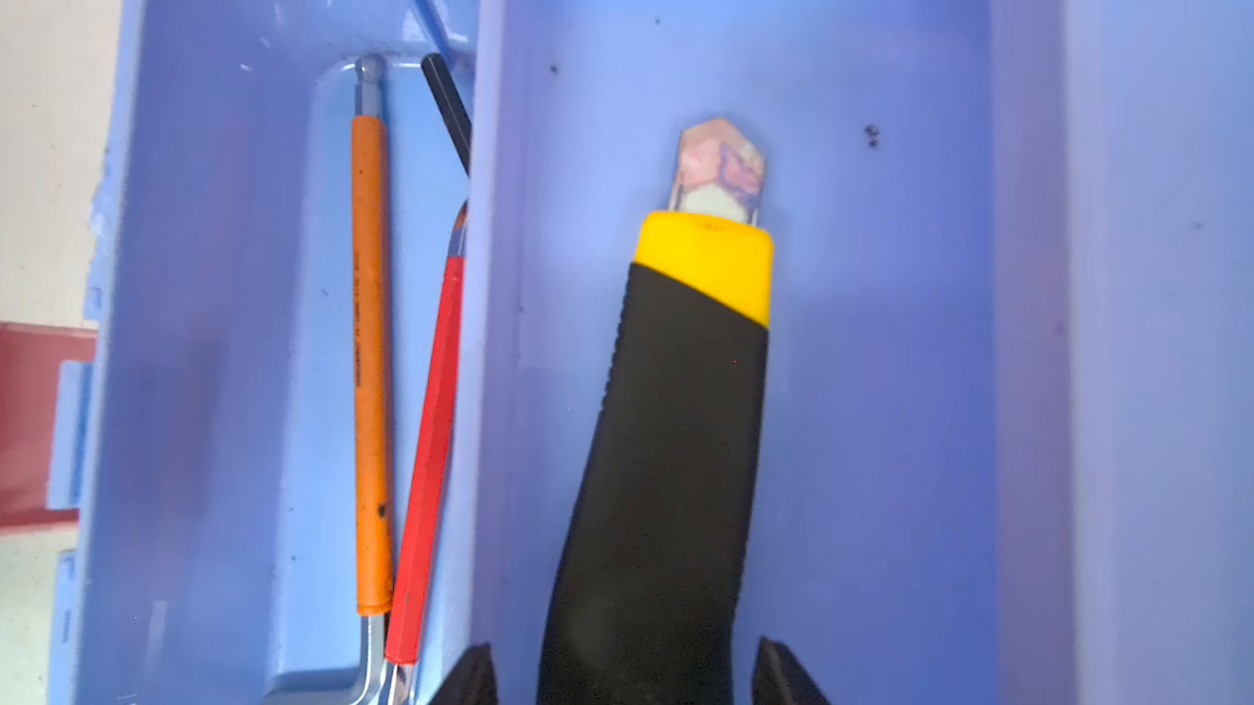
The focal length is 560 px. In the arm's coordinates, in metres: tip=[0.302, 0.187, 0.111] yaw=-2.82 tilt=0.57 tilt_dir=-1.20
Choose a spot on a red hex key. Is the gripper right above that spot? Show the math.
Red hex key: pixel (430, 448)
Going straight down, the gripper lands at: (610, 656)
Offset right in the image ≈ -0.062 m
Offset up in the image ≈ 0.031 m
Image right, in the arm's axes = (cos(yaw), sin(yaw)) = (cos(-2.82), sin(-2.82)) = (-0.949, -0.316)
Image up, in the arm's axes = (-sin(yaw), cos(yaw)) = (0.316, -0.949)
Move = offset right × image right + offset up × image up = -0.062 × (-0.949, -0.316) + 0.031 × (0.316, -0.949) = (0.069, -0.010) m
Target = tip + move = (0.302, 0.187) + (0.069, -0.010) = (0.371, 0.177) m
Distance to move = √(0.069² + (-0.010)²) = 0.070 m
Lined up (within 0.02 m)? 0.070 ≥ 0.02, so no
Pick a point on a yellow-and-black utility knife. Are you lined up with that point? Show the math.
Yellow-and-black utility knife: pixel (669, 465)
Going straight down, the gripper lands at: (610, 656)
Offset right in the image ≈ 0.012 m
Offset up in the image ≈ 0.032 m
Image right, in the arm's axes = (cos(yaw), sin(yaw)) = (cos(-2.82), sin(-2.82)) = (-0.949, -0.316)
Image up, in the arm's axes = (-sin(yaw), cos(yaw)) = (0.316, -0.949)
Move = offset right × image right + offset up × image up = 0.012 × (-0.949, -0.316) + 0.032 × (0.316, -0.949) = (-0.001, -0.034) m
Target = tip + move = (0.302, 0.187) + (-0.001, -0.034) = (0.301, 0.153) m
Distance to move = √((-0.001)² + (-0.034)²) = 0.034 m
Lined up (within 0.02 m)? 0.034 ≥ 0.02, so no
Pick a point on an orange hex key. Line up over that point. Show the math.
Orange hex key: pixel (370, 379)
Going straight down, the gripper lands at: (610, 656)
Offset right in the image ≈ -0.082 m
Offset up in the image ≈ 0.054 m
Image right, in the arm's axes = (cos(yaw), sin(yaw)) = (cos(-2.82), sin(-2.82)) = (-0.949, -0.316)
Image up, in the arm's axes = (-sin(yaw), cos(yaw)) = (0.316, -0.949)
Move = offset right × image right + offset up × image up = -0.082 × (-0.949, -0.316) + 0.054 × (0.316, -0.949) = (0.095, -0.025) m
Target = tip + move = (0.302, 0.187) + (0.095, -0.025) = (0.397, 0.162) m
Distance to move = √(0.095² + (-0.025)²) = 0.098 m
Already lined up (within 0.02 m)? 0.098 ≥ 0.02, so no
